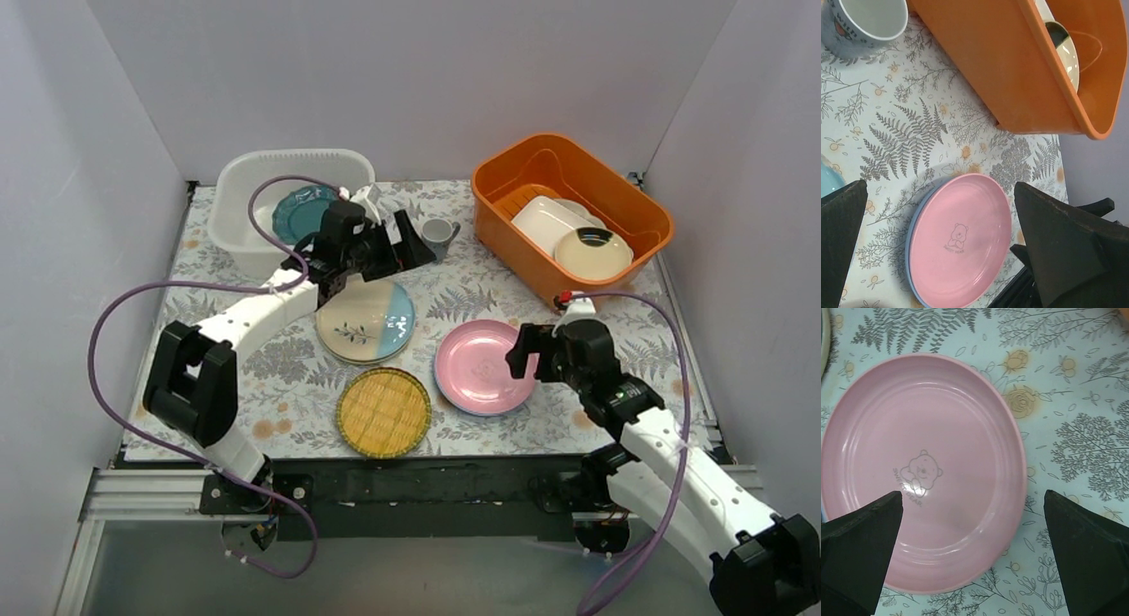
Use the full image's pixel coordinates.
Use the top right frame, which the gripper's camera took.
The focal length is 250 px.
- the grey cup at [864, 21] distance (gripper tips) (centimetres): 19.2
